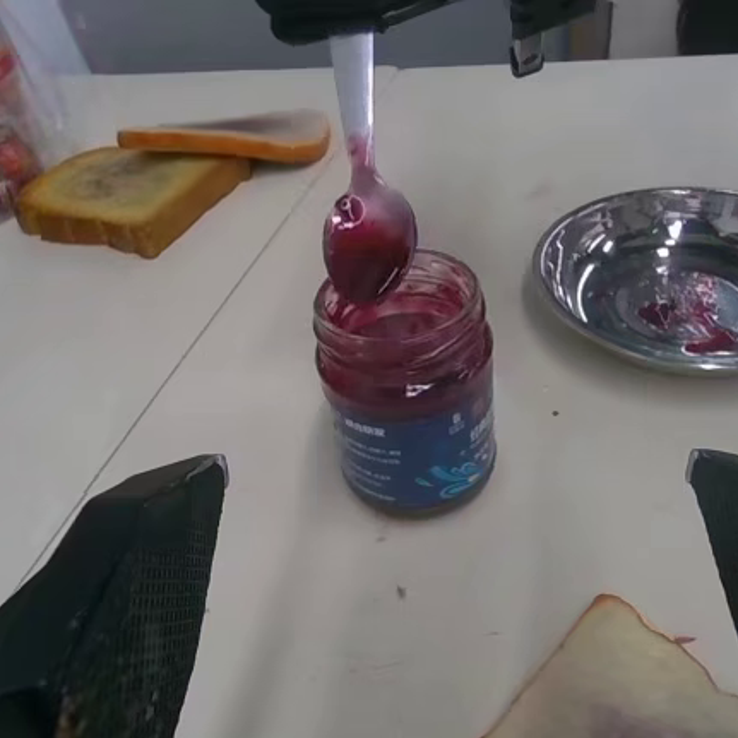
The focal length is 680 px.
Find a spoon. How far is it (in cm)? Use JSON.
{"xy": [367, 247], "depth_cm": 19.1}
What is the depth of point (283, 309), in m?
0.345
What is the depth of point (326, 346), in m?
0.200
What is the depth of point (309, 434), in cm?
27.6
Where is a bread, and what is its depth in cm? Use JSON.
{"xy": [127, 201], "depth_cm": 41.5}
